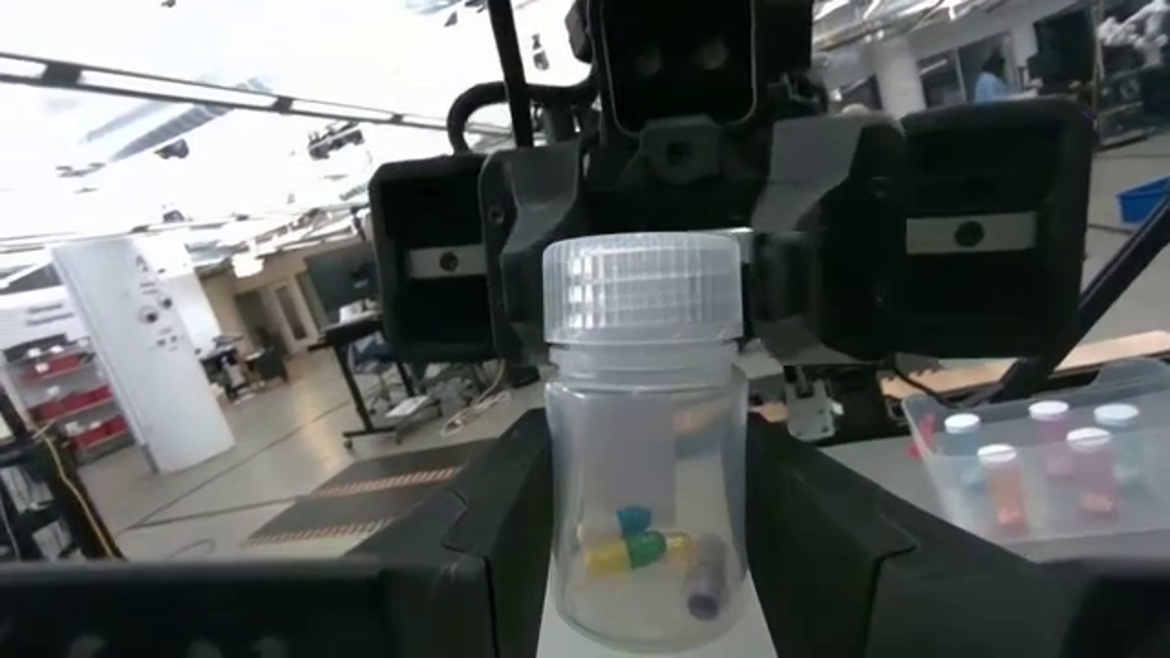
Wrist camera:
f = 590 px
### Seen from the camera, does reaching the wide white cap at pixel column 1050, row 410 from its right put the hand between the white ribbed cap at pixel column 640, row 286 and the wide white cap at pixel column 1050, row 410?
no

### Starting at the camera, which would the arm touch after the shorter straight move, the white ribbed cap at pixel column 640, row 286 or the wide white cap at pixel column 1050, row 410?
the white ribbed cap

### Split the photo with one vertical cut so the white ribbed cap at pixel column 640, row 286 and the wide white cap at pixel column 1050, row 410 land in different parts: is the white ribbed cap at pixel column 640, row 286 in the right or left part?
left

### If the rule is 'grab the white ribbed cap at pixel column 640, row 286 unless it is farther from the camera than the wide white cap at pixel column 1050, row 410', should the white ribbed cap at pixel column 640, row 286 be grabbed?
yes

